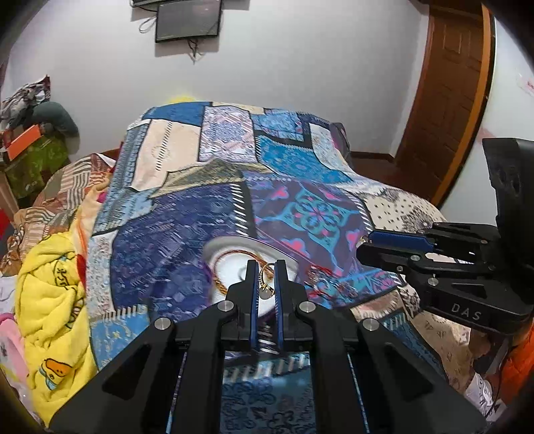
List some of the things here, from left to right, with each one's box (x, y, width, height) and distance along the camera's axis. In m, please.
1. patchwork bedspread: [86, 102, 386, 331]; 0.413 m
2. white bowl: [203, 236, 95, 81]; 0.200 m

